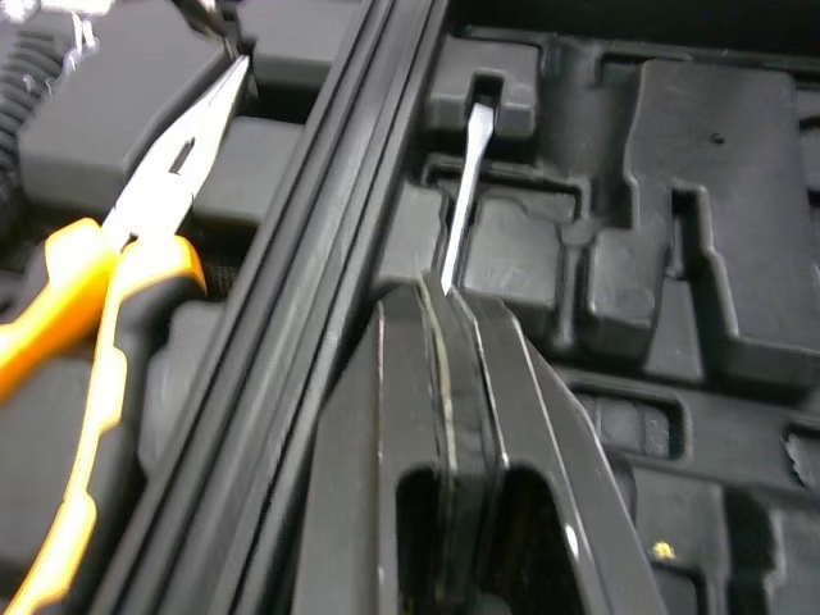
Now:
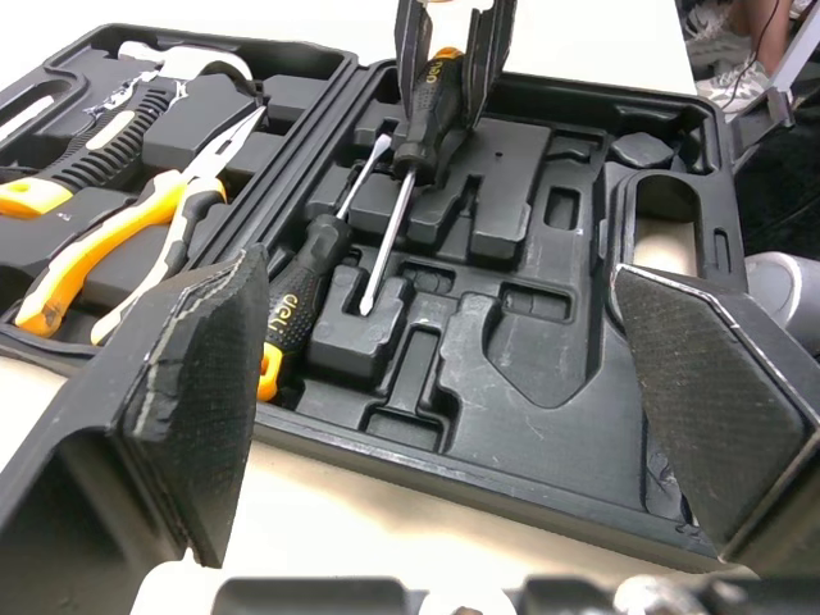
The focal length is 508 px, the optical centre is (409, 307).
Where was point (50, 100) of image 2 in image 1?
out of view
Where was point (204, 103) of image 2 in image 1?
[131, 57]
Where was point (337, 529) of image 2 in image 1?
out of view
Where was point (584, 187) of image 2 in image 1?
out of view
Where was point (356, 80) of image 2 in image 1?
out of view
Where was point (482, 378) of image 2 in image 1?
out of view
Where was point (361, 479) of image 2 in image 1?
out of view
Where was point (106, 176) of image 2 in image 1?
out of view
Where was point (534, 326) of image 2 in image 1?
out of view
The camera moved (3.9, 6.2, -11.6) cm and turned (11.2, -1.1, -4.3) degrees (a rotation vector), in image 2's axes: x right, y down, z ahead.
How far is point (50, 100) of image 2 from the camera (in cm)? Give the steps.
Same point in image 1: out of view, so can't triangulate
Depth by eye ~ 27.3 cm
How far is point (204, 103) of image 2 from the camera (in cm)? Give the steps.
Same point in image 1: (131, 57)
Lens distortion: small
Corrected for the turn = (131, 57) rotated by (-11.2, 1.1, 4.3) degrees = (178, 155)
Parallax in y = 155 - 103 = 52 px
Pixels from centre = 155 - 307 = -152 px
Depth = (focal length * move down - pixels from centre * move ahead) / parallax = (508 * 6.2 - (-152) * (-11.6)) / 52 = (3149.6 - 1763.2) / 52 = 1386.4 / 52 = 26.7 cm
